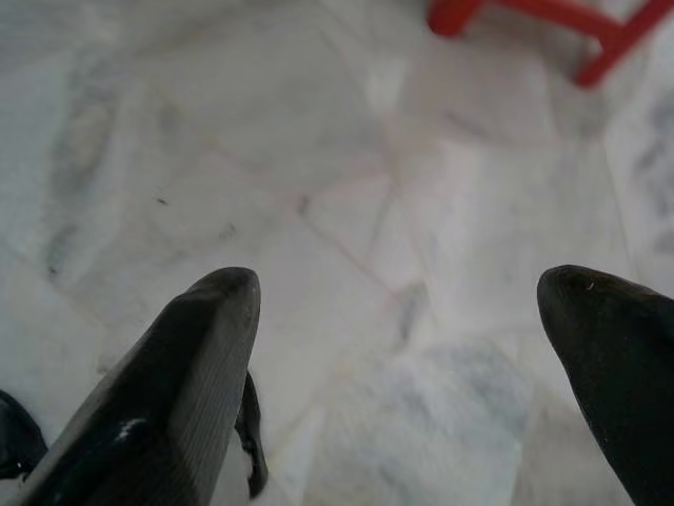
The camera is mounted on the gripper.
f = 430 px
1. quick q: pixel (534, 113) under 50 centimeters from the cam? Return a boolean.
False
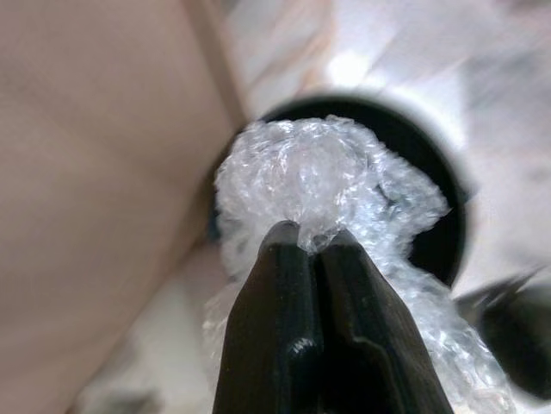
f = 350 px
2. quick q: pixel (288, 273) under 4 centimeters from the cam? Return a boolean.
False
